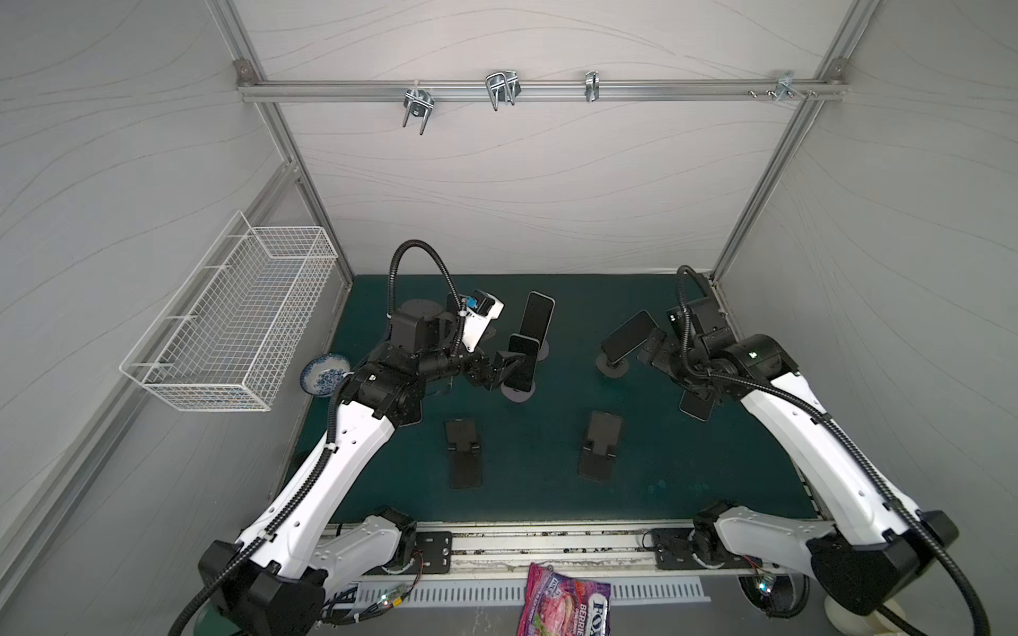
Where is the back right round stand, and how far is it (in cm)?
(616, 369), 103.1 cm
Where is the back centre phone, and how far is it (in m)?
(539, 309), 0.972 m
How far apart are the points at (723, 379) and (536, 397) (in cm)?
54.2
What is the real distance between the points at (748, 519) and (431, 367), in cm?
54.9
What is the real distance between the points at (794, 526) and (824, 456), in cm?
17.6
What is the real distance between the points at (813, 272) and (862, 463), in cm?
60.6
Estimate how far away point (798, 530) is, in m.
0.517
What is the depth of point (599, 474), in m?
0.851
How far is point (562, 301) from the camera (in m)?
0.956
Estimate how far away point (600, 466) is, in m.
0.861
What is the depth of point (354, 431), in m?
0.462
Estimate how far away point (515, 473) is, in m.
0.856
